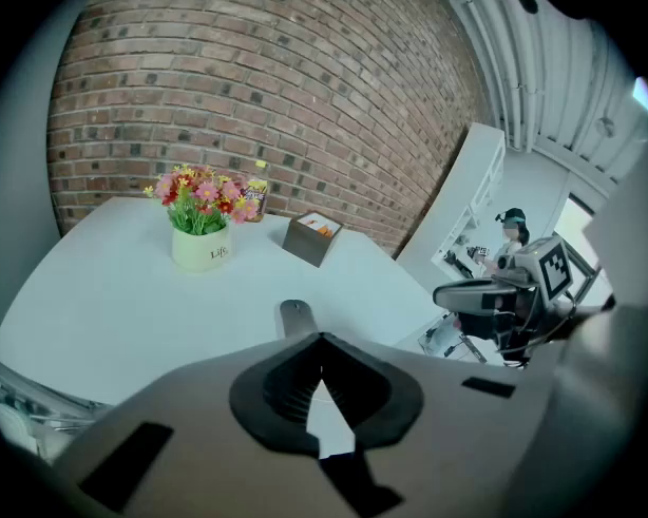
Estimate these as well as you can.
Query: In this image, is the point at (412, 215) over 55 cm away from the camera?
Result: Yep.
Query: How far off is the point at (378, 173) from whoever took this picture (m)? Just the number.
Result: 0.781
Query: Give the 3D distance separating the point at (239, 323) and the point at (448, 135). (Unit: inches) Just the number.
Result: 61.2
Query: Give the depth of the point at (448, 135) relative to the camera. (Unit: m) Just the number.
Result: 0.804
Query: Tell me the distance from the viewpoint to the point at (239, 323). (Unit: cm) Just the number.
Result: 23.0
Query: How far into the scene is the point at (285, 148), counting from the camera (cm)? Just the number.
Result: 51.6
